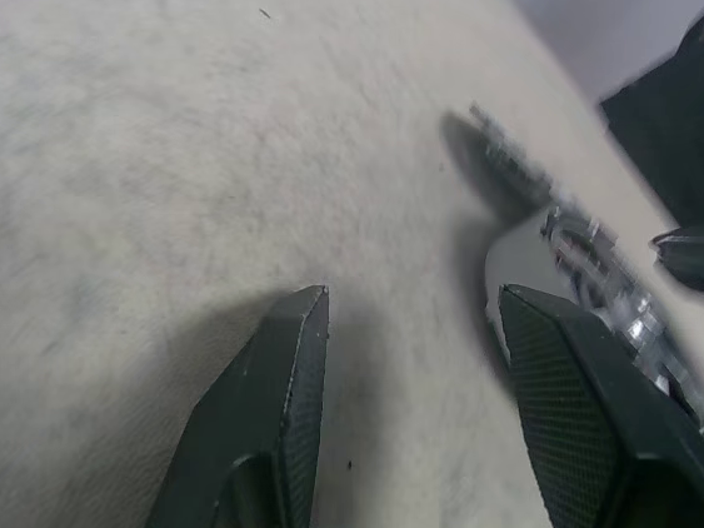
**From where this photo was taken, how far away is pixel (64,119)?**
8.9cm.

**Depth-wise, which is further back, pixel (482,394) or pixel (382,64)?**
Pixel (382,64).

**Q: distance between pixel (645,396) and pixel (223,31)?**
13.4cm.

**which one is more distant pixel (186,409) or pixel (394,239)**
Pixel (394,239).

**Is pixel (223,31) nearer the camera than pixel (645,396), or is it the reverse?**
Pixel (645,396).

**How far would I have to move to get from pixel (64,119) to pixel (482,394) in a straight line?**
11.7cm.

